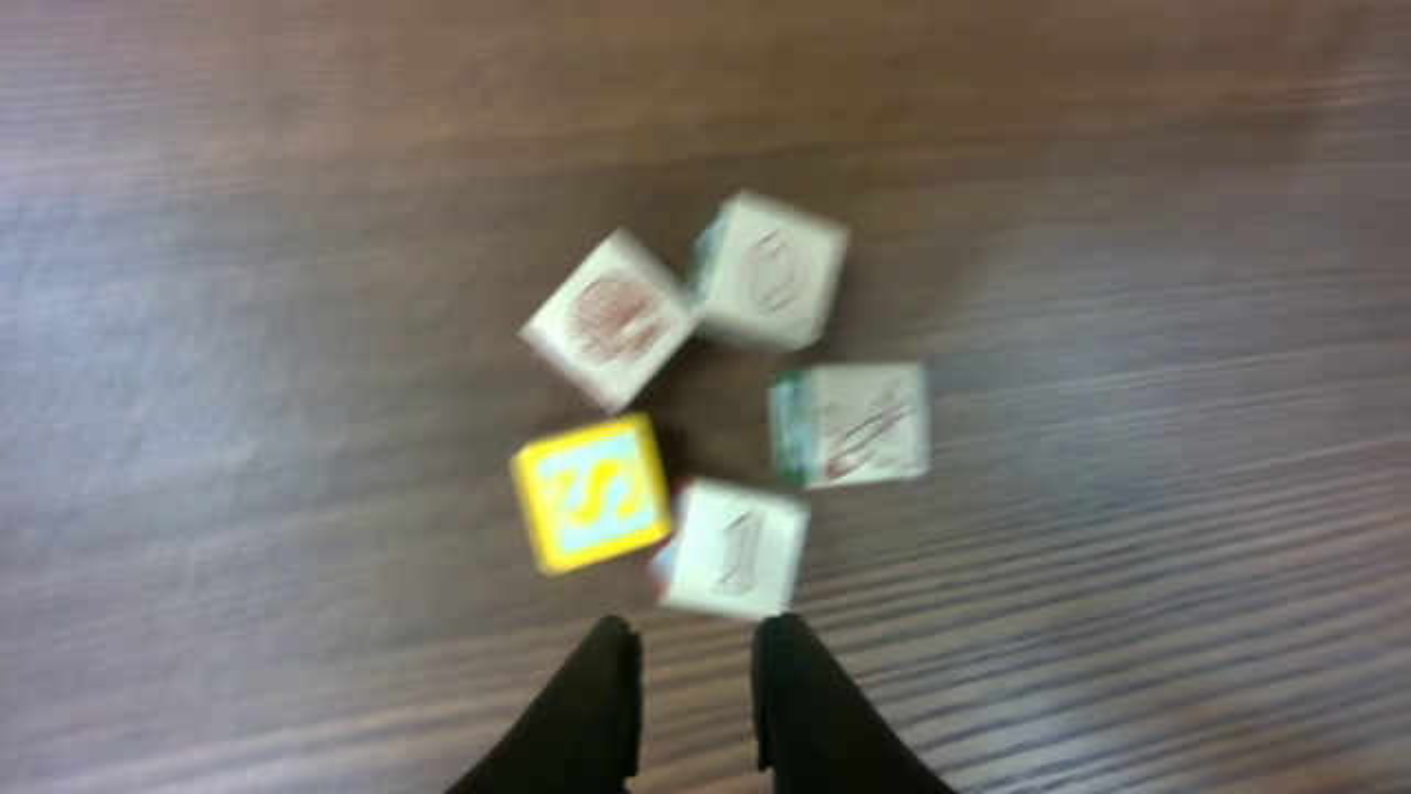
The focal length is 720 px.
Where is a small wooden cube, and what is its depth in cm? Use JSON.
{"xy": [849, 417], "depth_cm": 17.6}
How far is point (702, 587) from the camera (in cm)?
16.9
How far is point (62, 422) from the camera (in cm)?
16.8
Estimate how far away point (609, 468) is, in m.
0.164
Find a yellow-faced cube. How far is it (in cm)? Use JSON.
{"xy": [589, 484], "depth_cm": 16.3}
